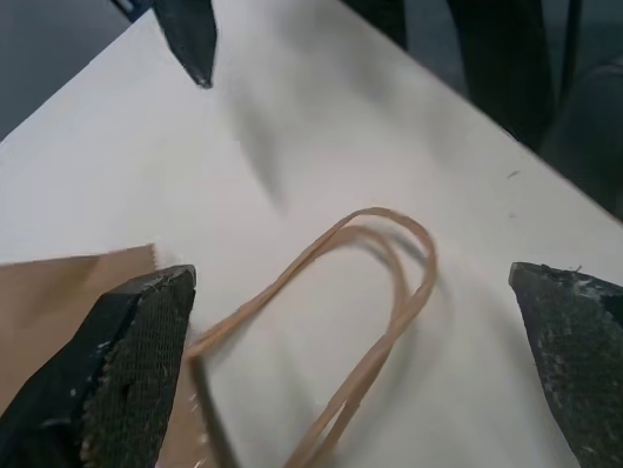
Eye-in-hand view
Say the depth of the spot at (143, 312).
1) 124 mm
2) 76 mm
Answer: 2
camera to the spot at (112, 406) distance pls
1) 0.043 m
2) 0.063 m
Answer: 2
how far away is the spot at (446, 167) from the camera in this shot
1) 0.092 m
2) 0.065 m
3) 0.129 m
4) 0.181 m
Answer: 4
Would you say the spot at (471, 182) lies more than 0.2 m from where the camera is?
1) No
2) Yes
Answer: 1
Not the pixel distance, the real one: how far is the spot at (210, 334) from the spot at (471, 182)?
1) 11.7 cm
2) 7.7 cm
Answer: 1
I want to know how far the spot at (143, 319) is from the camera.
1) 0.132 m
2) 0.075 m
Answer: 2
